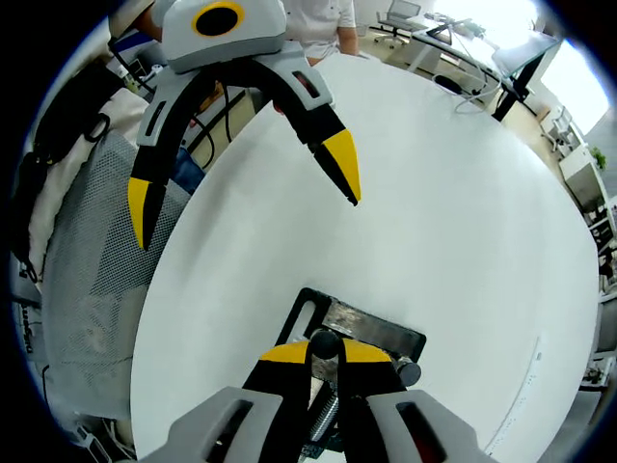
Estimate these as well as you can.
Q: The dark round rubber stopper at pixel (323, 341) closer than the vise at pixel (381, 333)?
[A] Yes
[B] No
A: A
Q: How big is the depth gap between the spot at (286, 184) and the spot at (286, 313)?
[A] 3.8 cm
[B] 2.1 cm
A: A
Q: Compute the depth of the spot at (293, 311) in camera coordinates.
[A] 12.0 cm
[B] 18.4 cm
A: B
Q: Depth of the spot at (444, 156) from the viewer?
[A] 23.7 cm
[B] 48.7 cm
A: A
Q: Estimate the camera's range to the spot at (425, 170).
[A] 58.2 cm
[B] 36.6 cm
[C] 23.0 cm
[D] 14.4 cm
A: C
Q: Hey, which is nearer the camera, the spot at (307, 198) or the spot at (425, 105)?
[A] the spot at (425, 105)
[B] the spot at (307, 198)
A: B
